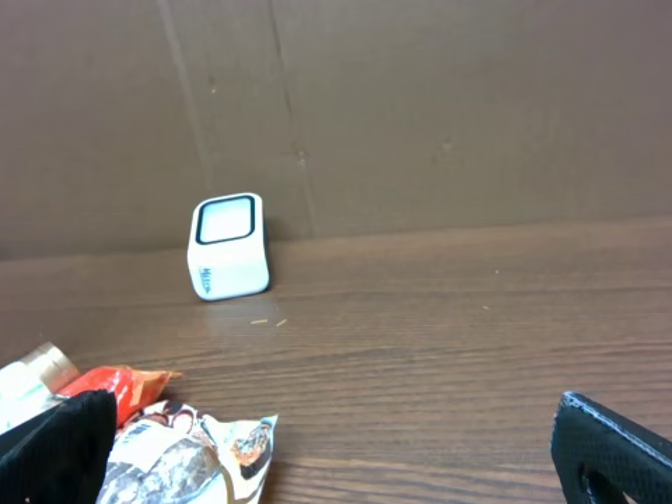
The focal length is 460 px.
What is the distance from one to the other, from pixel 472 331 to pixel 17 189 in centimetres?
73.1

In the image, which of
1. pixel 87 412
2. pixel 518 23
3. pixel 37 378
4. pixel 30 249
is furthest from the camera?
pixel 30 249

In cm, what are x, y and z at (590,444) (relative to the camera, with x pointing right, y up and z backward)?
(4.6, -3.5, -8.1)

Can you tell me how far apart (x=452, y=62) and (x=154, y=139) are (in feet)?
1.362

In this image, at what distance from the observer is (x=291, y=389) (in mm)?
380

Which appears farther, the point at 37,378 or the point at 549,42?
the point at 549,42

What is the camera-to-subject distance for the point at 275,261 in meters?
0.618

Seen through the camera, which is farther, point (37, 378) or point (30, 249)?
point (30, 249)

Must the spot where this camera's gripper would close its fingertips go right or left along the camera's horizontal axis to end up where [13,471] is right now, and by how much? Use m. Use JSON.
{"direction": "left", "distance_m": 0.046}

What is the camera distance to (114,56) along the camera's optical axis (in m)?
0.597

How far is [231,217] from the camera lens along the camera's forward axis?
555 millimetres

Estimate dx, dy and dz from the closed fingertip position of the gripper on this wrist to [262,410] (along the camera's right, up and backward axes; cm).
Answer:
(-5.7, -9.3, -26.7)

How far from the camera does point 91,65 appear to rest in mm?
609

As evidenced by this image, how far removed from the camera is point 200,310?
0.526 metres

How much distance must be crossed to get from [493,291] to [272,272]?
0.891 ft

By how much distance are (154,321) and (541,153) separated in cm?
50.6

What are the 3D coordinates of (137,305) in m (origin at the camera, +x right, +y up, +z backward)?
(-0.244, -0.067, -0.556)

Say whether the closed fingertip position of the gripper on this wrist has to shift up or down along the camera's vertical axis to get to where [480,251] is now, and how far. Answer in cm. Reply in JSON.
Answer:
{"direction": "up", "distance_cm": 3.5}

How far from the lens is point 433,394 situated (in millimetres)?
354

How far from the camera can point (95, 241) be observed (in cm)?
74.2

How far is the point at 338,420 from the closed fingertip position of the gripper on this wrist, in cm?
26.4

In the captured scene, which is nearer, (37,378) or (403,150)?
(37,378)

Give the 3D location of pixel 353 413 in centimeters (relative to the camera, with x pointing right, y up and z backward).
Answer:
(1.3, -12.4, -34.7)

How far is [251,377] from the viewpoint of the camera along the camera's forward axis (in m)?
0.402

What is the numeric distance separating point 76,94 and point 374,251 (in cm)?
47.4

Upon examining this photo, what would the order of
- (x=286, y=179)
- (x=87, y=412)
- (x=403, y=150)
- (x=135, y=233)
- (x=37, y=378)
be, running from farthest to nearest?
(x=135, y=233), (x=286, y=179), (x=403, y=150), (x=37, y=378), (x=87, y=412)

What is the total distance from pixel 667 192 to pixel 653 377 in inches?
12.82
